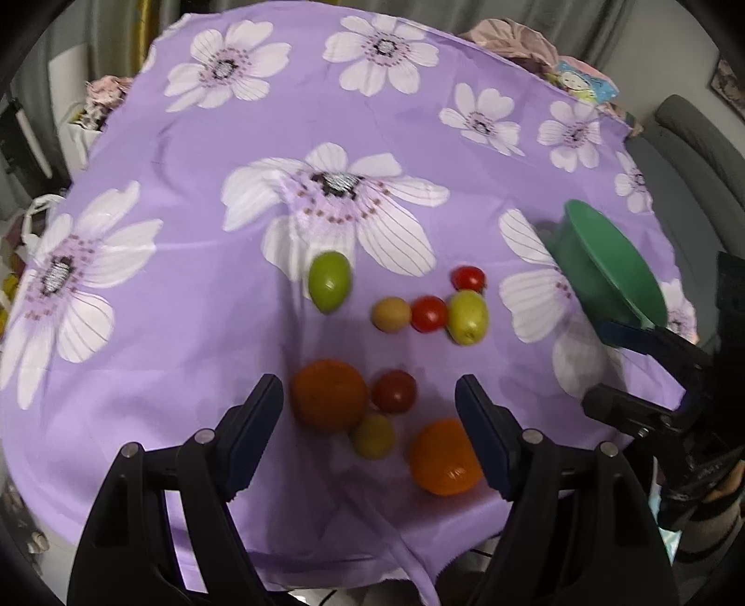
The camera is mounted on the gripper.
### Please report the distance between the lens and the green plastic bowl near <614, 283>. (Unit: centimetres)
19.1

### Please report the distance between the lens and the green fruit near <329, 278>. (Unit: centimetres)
18.7

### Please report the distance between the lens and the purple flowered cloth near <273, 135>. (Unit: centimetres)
31.4

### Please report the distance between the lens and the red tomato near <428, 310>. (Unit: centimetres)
20.0

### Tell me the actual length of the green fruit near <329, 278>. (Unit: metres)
0.043

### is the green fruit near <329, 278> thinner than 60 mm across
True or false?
True

